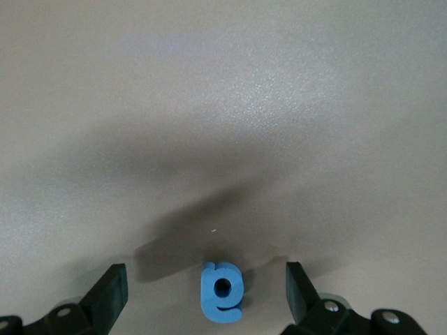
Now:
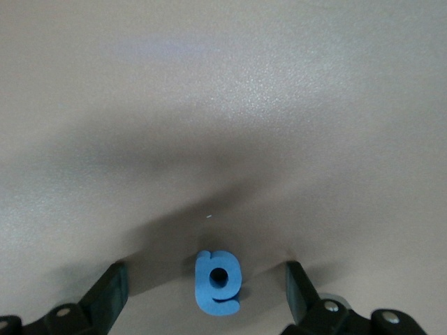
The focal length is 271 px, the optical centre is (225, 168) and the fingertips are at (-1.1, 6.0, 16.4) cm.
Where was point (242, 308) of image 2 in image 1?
[244, 314]
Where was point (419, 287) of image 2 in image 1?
[415, 286]
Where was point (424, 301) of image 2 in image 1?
[421, 300]
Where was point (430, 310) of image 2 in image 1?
[426, 308]
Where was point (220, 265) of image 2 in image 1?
[224, 275]
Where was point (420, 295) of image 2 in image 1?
[416, 294]
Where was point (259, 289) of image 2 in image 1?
[260, 288]
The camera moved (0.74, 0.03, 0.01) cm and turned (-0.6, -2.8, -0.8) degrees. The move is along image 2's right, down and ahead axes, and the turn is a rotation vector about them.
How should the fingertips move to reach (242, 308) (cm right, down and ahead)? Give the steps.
Match in image 1: (244, 314)
Lens distortion: small
With the camera's turn undone = (244, 314) rotated by (0.6, 2.8, 0.8) degrees = (255, 311)
Disparity in x = 255 - 242 = 13 px
Pixels from centre = 255 - 225 = 30 px
Depth = (focal length * move right - pixels from centre * move ahead) / disparity = (271 * 0.74 - 30 * 0.01) / 13 = (200.54 - 0.3) / 13 = 200.24 / 13 = 15.4 cm
Right of the camera = (x - centre x) * depth / focal length = (242 - 225) * 15.4 / 271 = 1.0 cm
Down from the camera = (y - centre y) * depth / focal length = (308 - 168) * 15.4 / 271 = 8.0 cm
Offset = (right, down, depth) - fingertips = (1.0, 8.0, 15.4) - (-1.1, 6.0, 16.4) = (2.1, 2.0, -1.0) cm
If I closed now, would that point be between the fingertips? no
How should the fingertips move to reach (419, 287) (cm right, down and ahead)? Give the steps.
Match in image 1: (415, 286)
Lens distortion: small
With the camera's turn undone = (415, 286) rotated by (0.6, 2.8, 0.8) degrees = (433, 290)
Disparity in x = 433 - 419 = 14 px
Pixels from centre = 433 - 225 = 208 px
Depth = (focal length * move right - pixels from centre * move ahead) / disparity = (271 * 0.74 - 208 * 0.01) / 14 = (200.54 - 2.08) / 14 = 198.46 / 14 = 14.2 cm
Right of the camera = (x - centre x) * depth / focal length = (419 - 225) * 14.2 / 271 = 10.2 cm
Down from the camera = (y - centre y) * depth / focal length = (287 - 168) * 14.2 / 271 = 6.2 cm
Offset = (right, down, depth) - fingertips = (10.2, 6.2, 14.2) - (-1.1, 6.0, 16.4) = (11.3, 0.2, -2.2) cm
If I closed now, would that point be between the fingertips? no
